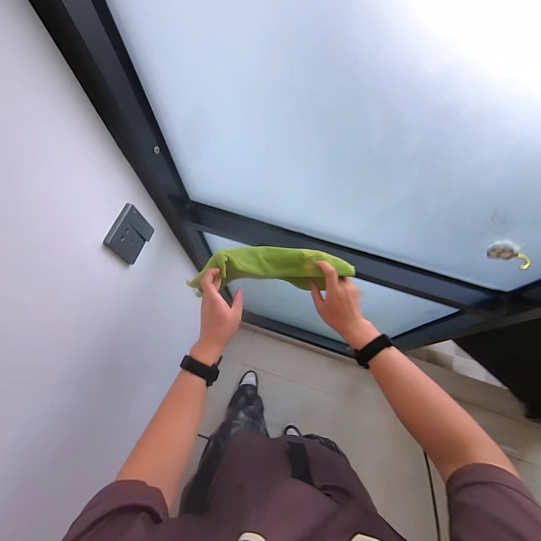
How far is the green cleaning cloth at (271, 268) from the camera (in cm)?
50.2
